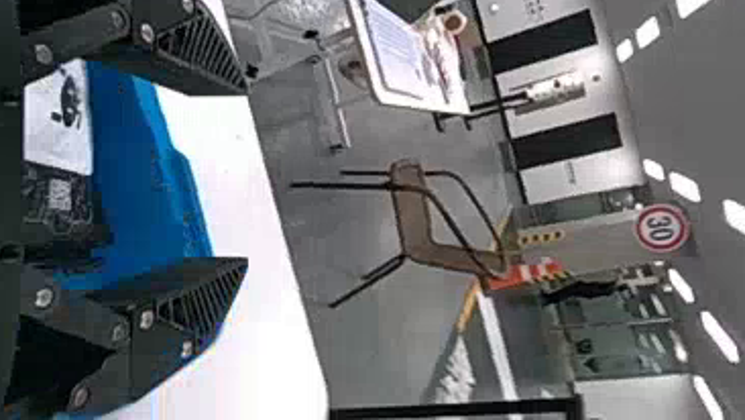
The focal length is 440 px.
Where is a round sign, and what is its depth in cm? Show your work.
Location: (660, 223)
Edges: (662, 204), (662, 251)
Size in the image = 251 - 204 = 47 px
Physical size ≈ 46.3 cm
Depth = focal length * physical size / size in the image = 440 * 46.3 / 47 = 433.4 cm
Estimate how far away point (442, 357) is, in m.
3.054
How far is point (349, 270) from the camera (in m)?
2.135
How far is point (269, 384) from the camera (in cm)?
40.9
